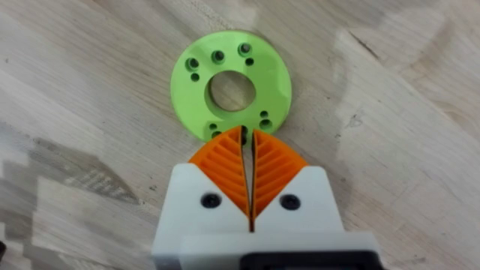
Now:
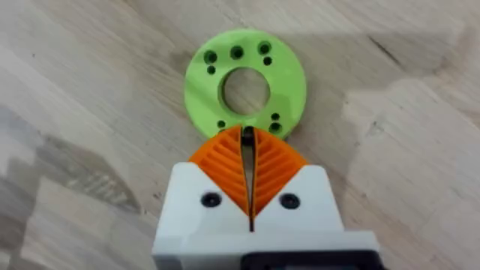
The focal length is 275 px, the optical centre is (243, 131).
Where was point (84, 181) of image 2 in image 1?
[81, 178]
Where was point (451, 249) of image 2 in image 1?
[418, 219]
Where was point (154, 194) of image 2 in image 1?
[149, 187]
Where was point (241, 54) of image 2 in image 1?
[223, 58]
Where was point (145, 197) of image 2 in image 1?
[141, 190]
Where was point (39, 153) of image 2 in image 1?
[32, 155]
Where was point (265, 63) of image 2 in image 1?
[247, 64]
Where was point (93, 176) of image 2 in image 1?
[89, 174]
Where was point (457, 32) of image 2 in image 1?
[437, 26]
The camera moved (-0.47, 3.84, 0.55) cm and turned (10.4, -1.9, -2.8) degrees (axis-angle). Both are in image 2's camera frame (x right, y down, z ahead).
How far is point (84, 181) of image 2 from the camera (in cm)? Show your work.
Match in image 1: (81, 178)
Lens distortion: small
Without the rotation = (81, 178) rotated by (-10.4, 1.9, 2.8) degrees = (83, 222)
Parallax in y = 222 - 181 = 41 px
Pixels from centre = 222 - 131 = 91 px
Depth = (focal length × move down - pixels from centre × move ahead) / parallax = (275 × 3.84 - 91 × 0.55) / 41 = (1056 - 50.05) / 41 = 1005.95 / 41 = 24.5 cm
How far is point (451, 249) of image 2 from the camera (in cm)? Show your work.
Match in image 1: (418, 219)
Lens distortion: small
Without the rotation = (418, 219) rotated by (-10.4, 1.9, 2.8) degrees = (440, 291)
Parallax in y = 291 - 249 = 42 px
Pixels from centre = 291 - 131 = 160 px
Depth = (focal length × move down - pixels from centre × move ahead) / parallax = (275 × 3.84 - 160 × 0.55) / 42 = (1056 - 88) / 42 = 968 / 42 = 23.0 cm
